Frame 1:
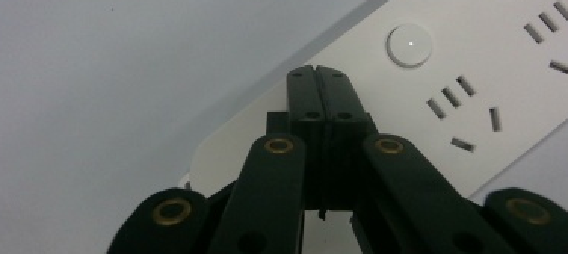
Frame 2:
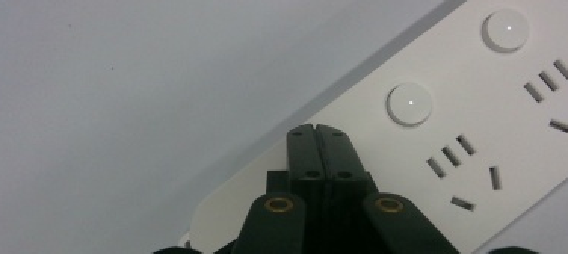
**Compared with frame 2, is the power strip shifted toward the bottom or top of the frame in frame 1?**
Top

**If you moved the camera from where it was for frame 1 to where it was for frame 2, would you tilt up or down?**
Up

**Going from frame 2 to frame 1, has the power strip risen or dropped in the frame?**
Risen

